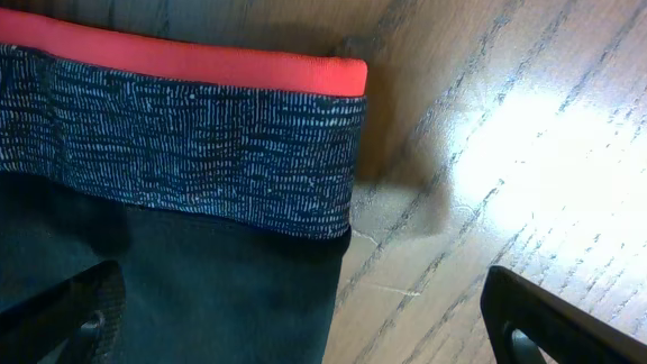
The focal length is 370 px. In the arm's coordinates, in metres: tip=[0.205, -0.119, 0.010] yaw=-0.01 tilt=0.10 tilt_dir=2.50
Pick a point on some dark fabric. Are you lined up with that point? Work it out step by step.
Dark fabric: at (237, 154)
Going straight down, the gripper lands at: (305, 266)
Offset right in the picture ≈ -0.016 m
Offset up in the picture ≈ 0.036 m
Picture right, in the arm's axes = (cos(yaw), sin(yaw)) = (cos(-0.01), sin(-0.01)) = (1.000, -0.010)
Picture up, in the arm's axes = (-sin(yaw), cos(yaw)) = (0.010, 1.000)
Move = offset right × picture right + offset up × picture up = -0.016 × (1.000, -0.010) + 0.036 × (0.010, 1.000) = (-0.016, 0.036) m
New position = tip + move = (0.205, -0.119) + (-0.016, 0.036) = (0.189, -0.083) m
Distance to move = √((-0.016)² + 0.036²) = 0.039 m
Lined up (within 0.02 m)? 0.039 ≥ 0.02, so no
